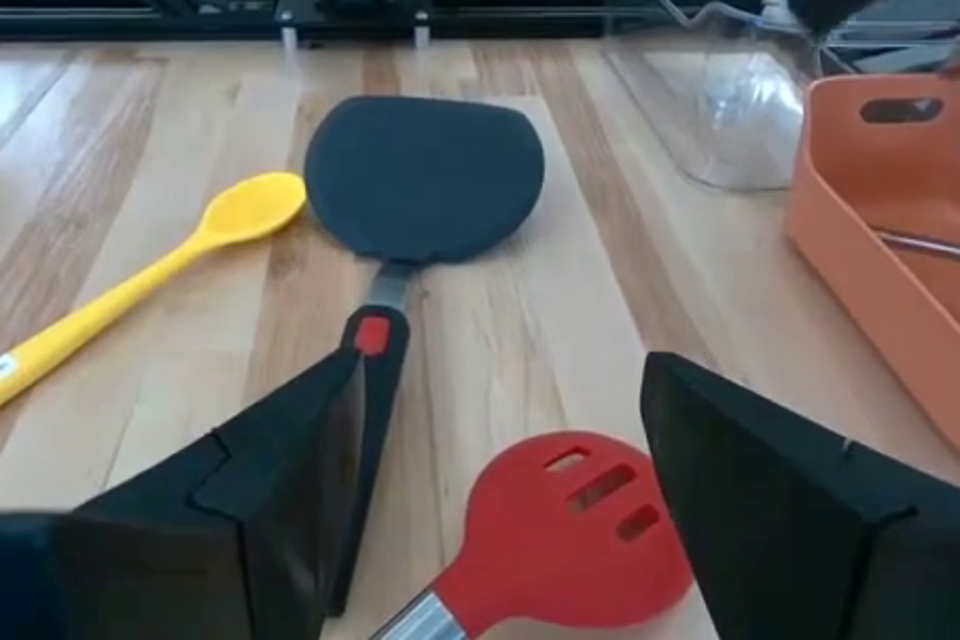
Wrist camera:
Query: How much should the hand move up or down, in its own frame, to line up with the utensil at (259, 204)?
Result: 45 mm down
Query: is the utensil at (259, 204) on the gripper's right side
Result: no
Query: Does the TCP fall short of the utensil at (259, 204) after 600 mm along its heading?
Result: no
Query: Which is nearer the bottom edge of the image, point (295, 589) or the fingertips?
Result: point (295, 589)
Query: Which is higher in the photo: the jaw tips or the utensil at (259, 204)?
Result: the utensil at (259, 204)
